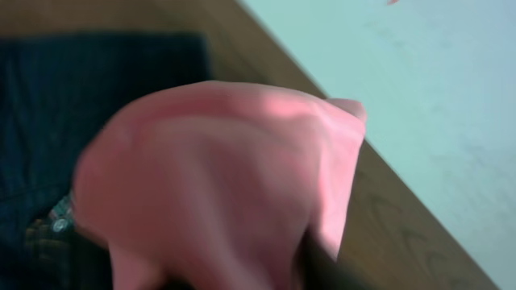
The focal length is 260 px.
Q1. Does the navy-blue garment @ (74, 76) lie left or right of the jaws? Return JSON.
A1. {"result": "left"}

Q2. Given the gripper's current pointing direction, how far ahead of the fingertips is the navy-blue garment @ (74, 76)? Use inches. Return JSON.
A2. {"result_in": 7.6}

